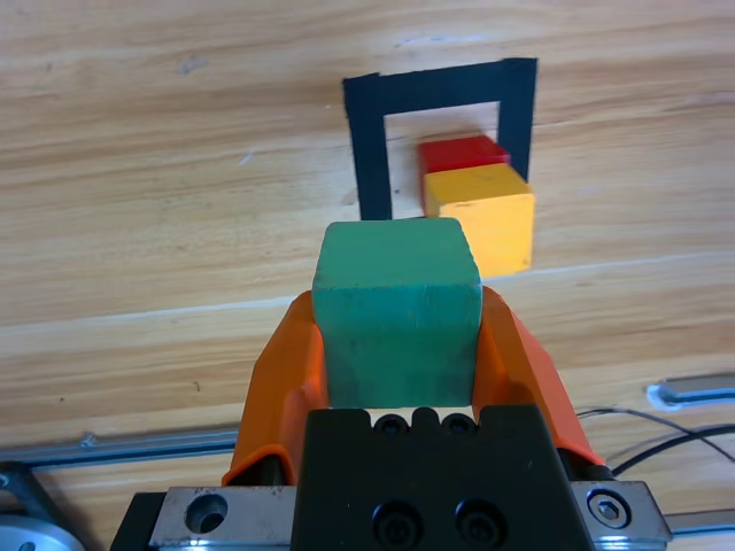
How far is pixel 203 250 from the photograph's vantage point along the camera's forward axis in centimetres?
28.3

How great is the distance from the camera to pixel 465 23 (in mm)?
224

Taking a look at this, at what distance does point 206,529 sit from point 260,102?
21.6cm

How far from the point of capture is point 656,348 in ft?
1.107

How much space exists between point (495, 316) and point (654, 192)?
222 mm

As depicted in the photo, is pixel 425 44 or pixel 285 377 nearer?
pixel 285 377

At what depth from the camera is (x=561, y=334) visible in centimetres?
32.8

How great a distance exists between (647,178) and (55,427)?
46.2cm

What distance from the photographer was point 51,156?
0.250 metres

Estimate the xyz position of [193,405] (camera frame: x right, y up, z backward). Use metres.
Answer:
(-0.134, -0.099, -0.349)

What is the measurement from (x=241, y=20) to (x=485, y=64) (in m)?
0.125

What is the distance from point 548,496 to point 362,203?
8.79 inches

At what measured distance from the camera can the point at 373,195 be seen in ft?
0.882

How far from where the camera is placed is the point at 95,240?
0.277 m

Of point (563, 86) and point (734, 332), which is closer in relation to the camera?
point (563, 86)

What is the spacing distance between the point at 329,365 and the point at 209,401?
10.30 inches

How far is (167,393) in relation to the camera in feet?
1.122

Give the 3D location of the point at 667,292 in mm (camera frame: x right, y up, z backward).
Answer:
(210, -9, -311)

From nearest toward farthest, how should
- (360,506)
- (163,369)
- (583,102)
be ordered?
(360,506) → (583,102) → (163,369)

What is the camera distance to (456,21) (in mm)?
224

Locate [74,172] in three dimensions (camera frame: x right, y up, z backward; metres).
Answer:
(-0.167, 0.061, -0.255)

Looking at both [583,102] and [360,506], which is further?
[583,102]

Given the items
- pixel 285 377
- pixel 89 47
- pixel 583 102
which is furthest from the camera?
pixel 583 102
